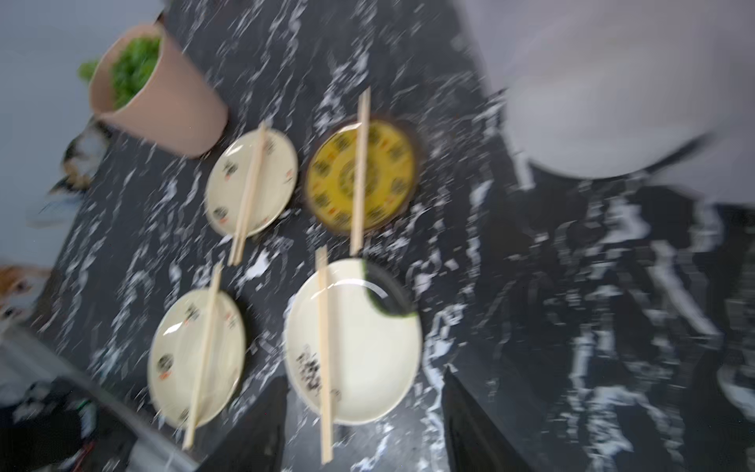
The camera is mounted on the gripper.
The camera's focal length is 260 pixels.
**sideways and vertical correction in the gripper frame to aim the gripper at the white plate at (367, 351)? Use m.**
To center the white plate at (367, 351) on the tool axis, the gripper moves 0.001 m to the left and 0.131 m down.

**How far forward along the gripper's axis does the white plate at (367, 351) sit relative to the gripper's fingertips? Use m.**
In the pointing direction, the distance still to close between the jaws and the white plate at (367, 351) is 0.134 m.

